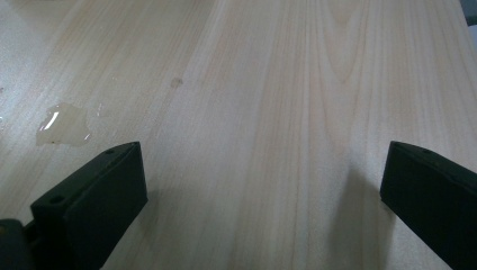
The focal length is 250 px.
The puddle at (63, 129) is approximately 2.1 centimeters in width.
